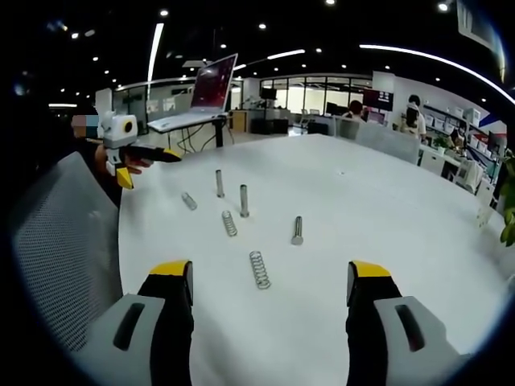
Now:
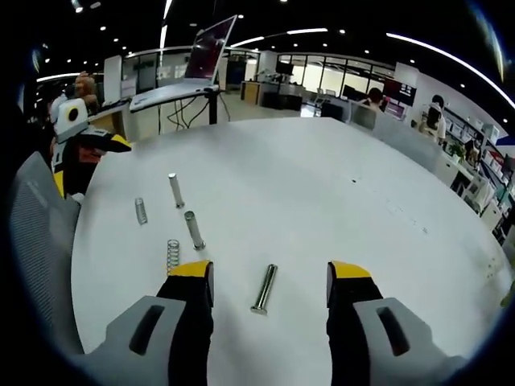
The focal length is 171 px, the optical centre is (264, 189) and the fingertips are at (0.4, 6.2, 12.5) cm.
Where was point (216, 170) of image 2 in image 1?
[239, 175]
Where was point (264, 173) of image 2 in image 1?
[276, 174]
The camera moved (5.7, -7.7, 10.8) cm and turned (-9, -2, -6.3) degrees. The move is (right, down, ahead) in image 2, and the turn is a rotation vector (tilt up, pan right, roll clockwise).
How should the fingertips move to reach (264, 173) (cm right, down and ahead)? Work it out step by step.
In image 1: (276, 174)
Lens distortion: small
Without the rotation = (276, 174) rotated by (9, 2, 6.3) degrees = (286, 148)
Parallax in y = 148 - 173 = -25 px
Pixels from centre = 148 - 189 = -41 px
Depth = (focal length * move down - pixels from centre * move ahead) / parallax = (171 * (-7.7) - (-41) * 10.8) / (-25) = (-1316.7 - (-442.8)) / (-25) = -873.9 / (-25) = 35.0 cm
Right of the camera = (x - centre x) * depth / focal length = (264 - 264) * 35.0 / 171 = 0.0 cm
Down from the camera = (y - centre y) * depth / focal length = (173 - 189) * 35.0 / 171 = -3.3 cm
Offset = (right, down, depth) - fingertips = (0.0, -3.3, 35.0) - (0.4, 6.2, 12.5) = (-0.4, -9.5, 22.5) cm
Between the fingers? no
